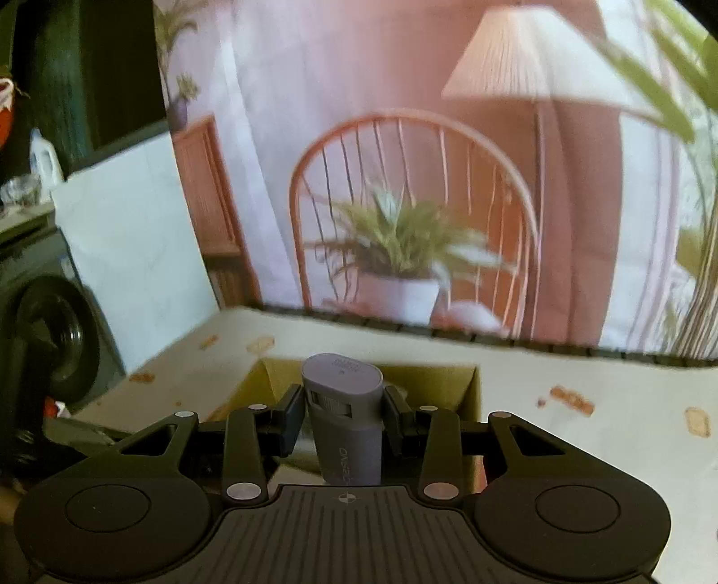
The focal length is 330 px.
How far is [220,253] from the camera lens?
736mm

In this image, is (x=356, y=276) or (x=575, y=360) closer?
(x=575, y=360)

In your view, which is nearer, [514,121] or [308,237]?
[514,121]

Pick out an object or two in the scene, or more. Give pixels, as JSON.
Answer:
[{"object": "dark front-loading washing machine", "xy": [50, 333]}, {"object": "white detergent bottle", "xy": [44, 157]}]

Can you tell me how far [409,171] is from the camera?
426mm

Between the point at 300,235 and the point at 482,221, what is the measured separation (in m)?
0.320

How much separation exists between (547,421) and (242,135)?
0.645 m

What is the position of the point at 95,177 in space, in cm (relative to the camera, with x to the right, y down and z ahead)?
(-98.6, -54.3, 98.6)

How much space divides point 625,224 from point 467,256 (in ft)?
0.766

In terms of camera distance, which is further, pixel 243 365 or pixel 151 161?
pixel 151 161

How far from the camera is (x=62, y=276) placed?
972 millimetres

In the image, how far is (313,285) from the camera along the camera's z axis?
2.087 feet

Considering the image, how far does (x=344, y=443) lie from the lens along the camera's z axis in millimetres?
125

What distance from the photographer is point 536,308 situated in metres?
0.425

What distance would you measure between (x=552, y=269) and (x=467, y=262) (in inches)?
4.85

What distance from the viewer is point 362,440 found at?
0.405ft

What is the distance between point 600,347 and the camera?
15.23 inches

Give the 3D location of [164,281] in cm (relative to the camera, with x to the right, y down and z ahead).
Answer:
(-75.5, -13.5, 127.7)
